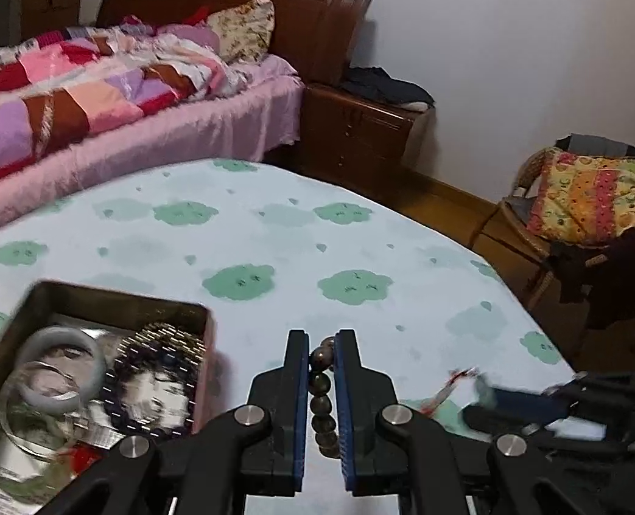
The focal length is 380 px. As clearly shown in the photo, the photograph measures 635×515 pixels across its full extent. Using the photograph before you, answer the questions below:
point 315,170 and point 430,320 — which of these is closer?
point 430,320

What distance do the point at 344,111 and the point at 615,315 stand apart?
130.5 centimetres

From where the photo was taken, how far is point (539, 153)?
43.23 inches

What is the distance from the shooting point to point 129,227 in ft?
1.165

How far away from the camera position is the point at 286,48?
1610mm

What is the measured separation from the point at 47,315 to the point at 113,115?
33.72 inches

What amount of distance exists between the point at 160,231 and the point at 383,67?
172.3 cm

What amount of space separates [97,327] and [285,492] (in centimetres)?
25.0

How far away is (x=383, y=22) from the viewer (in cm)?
158.6

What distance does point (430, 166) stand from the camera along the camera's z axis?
74.25 inches

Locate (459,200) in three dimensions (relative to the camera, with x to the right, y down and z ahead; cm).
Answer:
(76.0, -29.8, 188.5)

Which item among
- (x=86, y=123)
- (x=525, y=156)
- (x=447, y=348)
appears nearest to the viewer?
(x=447, y=348)

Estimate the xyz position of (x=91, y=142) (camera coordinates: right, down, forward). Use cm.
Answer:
(-59.3, -29.7, 82.1)

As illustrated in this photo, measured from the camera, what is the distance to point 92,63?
987 millimetres

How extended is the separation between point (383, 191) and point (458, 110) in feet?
1.949

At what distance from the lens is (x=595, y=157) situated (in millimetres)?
981

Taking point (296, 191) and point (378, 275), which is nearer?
point (378, 275)

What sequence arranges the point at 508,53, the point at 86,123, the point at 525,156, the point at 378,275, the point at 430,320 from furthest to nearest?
the point at 525,156, the point at 508,53, the point at 86,123, the point at 378,275, the point at 430,320

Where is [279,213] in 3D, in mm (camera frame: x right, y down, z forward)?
(-43, -50, 422)

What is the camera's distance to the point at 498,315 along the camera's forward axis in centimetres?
33.9

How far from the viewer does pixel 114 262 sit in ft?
1.037

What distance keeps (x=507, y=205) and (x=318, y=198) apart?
82.8cm

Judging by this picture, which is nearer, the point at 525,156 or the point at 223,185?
the point at 223,185
